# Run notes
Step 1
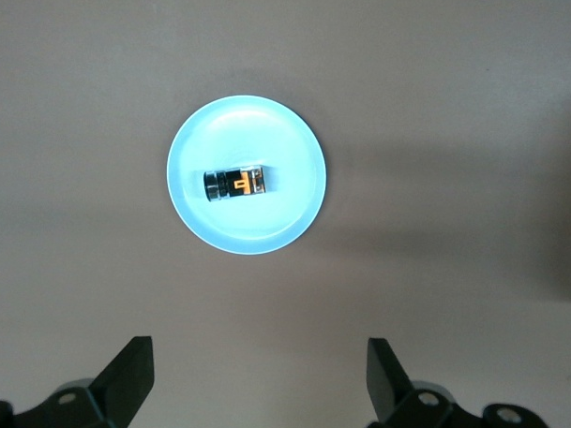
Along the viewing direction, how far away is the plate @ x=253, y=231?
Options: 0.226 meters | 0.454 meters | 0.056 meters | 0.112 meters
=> 0.454 meters
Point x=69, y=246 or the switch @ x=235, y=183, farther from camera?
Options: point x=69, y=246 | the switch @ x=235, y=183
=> point x=69, y=246
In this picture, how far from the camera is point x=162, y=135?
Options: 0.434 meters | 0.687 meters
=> 0.434 meters
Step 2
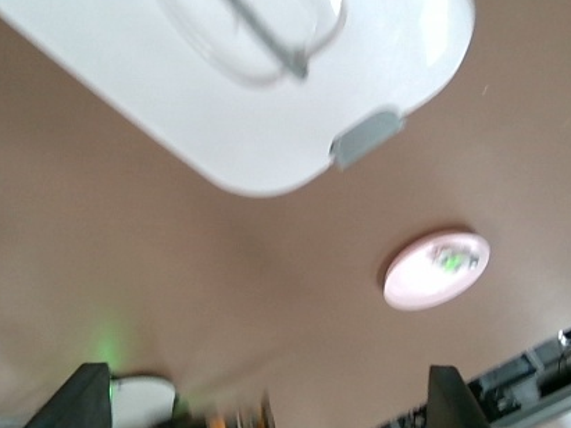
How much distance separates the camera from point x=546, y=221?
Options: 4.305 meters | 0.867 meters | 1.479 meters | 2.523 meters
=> 0.867 meters
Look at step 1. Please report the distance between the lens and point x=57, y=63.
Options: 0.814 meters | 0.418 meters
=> 0.418 meters
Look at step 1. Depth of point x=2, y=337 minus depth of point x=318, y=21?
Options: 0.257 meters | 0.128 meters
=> 0.128 meters
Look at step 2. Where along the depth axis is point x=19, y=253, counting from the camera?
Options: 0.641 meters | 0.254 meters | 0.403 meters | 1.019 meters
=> 0.641 meters
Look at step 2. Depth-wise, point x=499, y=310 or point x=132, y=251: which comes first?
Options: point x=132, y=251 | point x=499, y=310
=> point x=132, y=251
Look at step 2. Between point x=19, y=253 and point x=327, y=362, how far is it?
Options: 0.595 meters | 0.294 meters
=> 0.595 meters
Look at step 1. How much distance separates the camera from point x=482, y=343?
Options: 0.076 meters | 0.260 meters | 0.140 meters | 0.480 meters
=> 0.480 meters
